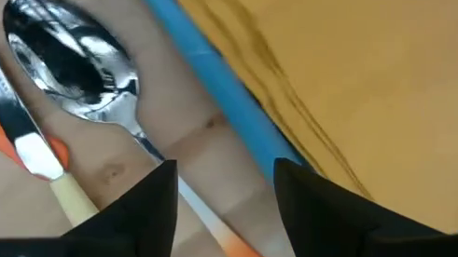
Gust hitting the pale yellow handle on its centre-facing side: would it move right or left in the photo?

left

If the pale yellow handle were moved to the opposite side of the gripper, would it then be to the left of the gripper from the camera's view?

no

